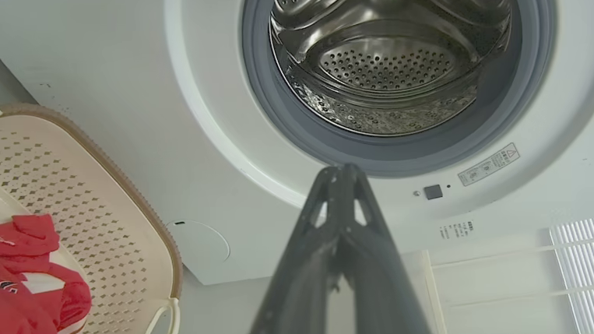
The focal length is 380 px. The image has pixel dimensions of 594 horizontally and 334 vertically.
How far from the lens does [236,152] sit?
0.544 m

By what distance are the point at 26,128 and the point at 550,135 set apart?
59.6 centimetres

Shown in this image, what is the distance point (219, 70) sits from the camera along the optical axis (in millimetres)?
479

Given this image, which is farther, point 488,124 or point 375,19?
point 375,19

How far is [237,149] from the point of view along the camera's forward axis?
0.543 m

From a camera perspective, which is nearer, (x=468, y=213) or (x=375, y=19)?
(x=468, y=213)

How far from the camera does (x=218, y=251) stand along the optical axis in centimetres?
67.4

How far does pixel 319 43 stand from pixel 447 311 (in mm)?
1697

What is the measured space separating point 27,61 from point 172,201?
10.13 inches

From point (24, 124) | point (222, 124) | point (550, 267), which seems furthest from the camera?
point (550, 267)

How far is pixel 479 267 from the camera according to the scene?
6.250 feet

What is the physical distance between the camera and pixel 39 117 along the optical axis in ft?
1.379

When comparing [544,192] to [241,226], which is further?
[241,226]

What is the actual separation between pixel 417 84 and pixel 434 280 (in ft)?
4.972

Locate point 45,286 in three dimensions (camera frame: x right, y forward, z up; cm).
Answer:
(-27.7, 46.0, -13.3)

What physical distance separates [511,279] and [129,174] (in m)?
1.879

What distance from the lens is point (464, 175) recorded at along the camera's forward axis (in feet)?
1.645

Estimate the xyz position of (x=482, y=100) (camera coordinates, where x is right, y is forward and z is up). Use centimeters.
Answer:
(23.2, 45.3, 8.4)

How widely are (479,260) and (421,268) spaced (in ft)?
1.011

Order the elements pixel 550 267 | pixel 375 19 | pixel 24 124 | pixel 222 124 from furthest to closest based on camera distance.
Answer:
pixel 550 267 → pixel 375 19 → pixel 222 124 → pixel 24 124

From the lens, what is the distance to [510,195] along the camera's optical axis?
48.2 cm

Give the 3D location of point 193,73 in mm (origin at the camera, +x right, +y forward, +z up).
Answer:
(-127, 487, 116)

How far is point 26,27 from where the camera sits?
47.8 cm
